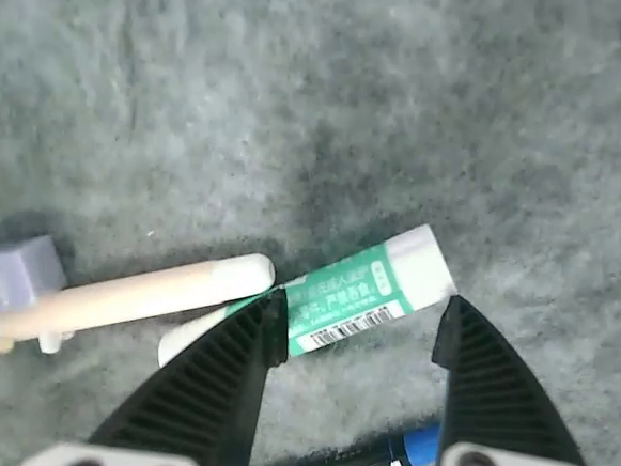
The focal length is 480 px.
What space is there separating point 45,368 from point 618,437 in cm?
18.2

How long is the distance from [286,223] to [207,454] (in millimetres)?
63

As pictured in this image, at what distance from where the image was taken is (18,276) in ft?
0.441

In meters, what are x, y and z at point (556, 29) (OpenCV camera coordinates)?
(0.055, -0.046, 0.106)

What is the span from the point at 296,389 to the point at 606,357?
0.092 metres

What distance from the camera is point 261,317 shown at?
0.119m

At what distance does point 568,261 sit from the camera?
0.416ft

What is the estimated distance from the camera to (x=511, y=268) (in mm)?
129

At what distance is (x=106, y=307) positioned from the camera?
13.8cm

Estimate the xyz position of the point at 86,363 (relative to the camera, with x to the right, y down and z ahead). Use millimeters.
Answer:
(-70, 41, 155)

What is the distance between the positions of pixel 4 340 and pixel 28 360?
0.049ft

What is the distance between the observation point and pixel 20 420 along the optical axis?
0.548ft

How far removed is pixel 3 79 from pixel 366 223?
9.8cm

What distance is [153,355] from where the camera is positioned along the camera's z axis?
5.97 inches

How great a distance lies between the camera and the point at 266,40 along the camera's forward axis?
0.113m

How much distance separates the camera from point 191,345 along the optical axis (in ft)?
0.350

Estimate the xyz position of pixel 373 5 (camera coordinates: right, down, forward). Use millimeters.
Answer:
(14, -51, 108)
